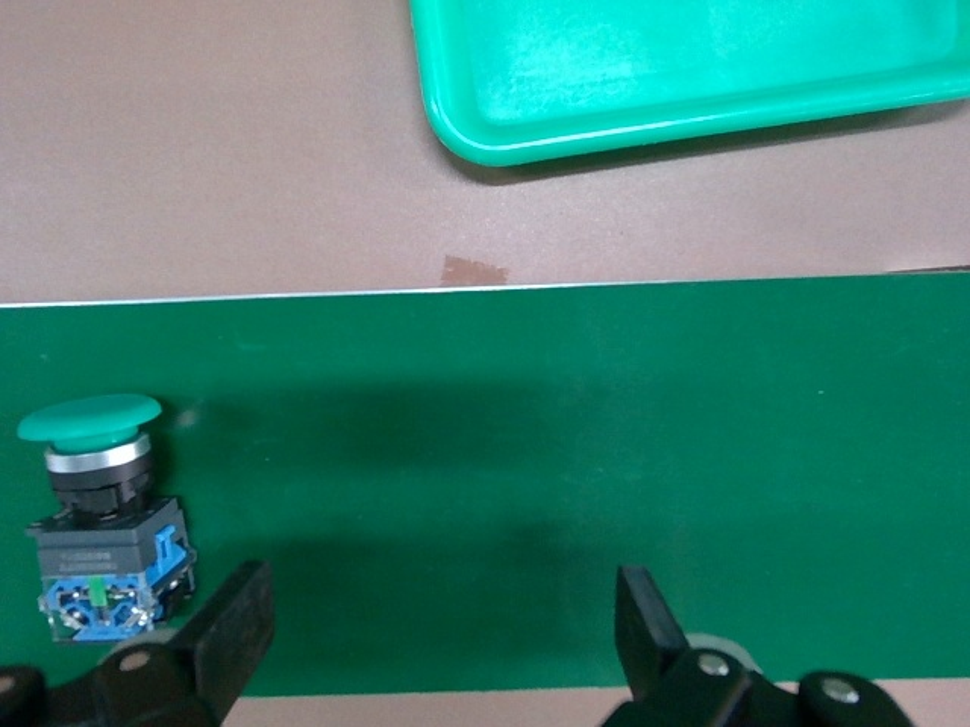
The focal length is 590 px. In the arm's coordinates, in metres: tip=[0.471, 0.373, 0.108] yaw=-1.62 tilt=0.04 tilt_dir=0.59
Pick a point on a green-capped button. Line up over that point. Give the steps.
Green-capped button: pixel (99, 423)
Spot straight below the gripper: (459, 525)
Gap right in the image ≈ -0.110 m
Gap up in the image ≈ 0.041 m
Image right, in the arm's axes = (cos(yaw), sin(yaw)) = (cos(-1.62), sin(-1.62)) = (-0.049, -0.999)
Image up, in the arm's axes = (-sin(yaw), cos(yaw)) = (0.999, -0.049)
Move = gap right · image right + gap up · image up = -0.110 · (-0.049, -0.999) + 0.041 · (0.999, -0.049) = (0.046, 0.108) m
Target = tip + move = (0.471, 0.373) + (0.046, 0.108) = (0.517, 0.481) m
Length of the move = √(0.046² + 0.108²) = 0.117 m
Already lined up (within 0.02 m)? 0.117 ≥ 0.02, so no
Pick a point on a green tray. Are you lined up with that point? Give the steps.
Green tray: pixel (526, 79)
Spot straight below the gripper: (459, 525)
Gap right in the image ≈ 0.027 m
Gap up in the image ≈ 0.177 m
Image right, in the arm's axes = (cos(yaw), sin(yaw)) = (cos(-1.62), sin(-1.62)) = (-0.049, -0.999)
Image up, in the arm's axes = (-sin(yaw), cos(yaw)) = (0.999, -0.049)
Move = gap right · image right + gap up · image up = 0.027 · (-0.049, -0.999) + 0.177 · (0.999, -0.049) = (0.175, -0.036) m
Target = tip + move = (0.471, 0.373) + (0.175, -0.036) = (0.646, 0.337) m
Length of the move = √(0.175² + (-0.036)²) = 0.179 m
Lined up (within 0.02 m)? 0.179 ≥ 0.02, so no
